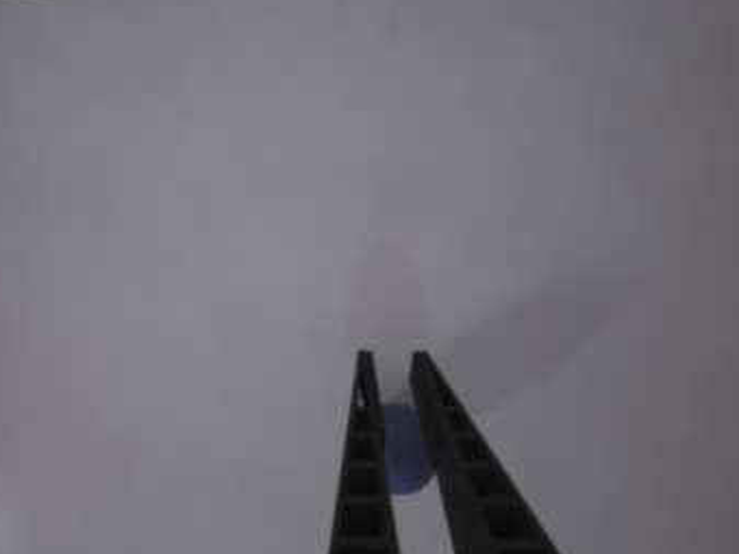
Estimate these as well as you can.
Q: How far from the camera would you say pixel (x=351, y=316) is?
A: 23 centimetres
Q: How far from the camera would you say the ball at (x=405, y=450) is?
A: 20 centimetres
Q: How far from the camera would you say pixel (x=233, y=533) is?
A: 26 centimetres
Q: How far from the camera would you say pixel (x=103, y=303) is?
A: 23 centimetres
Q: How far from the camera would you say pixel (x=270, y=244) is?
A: 22 centimetres
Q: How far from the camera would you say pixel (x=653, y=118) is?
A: 21 centimetres
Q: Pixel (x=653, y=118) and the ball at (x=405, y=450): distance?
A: 18 centimetres
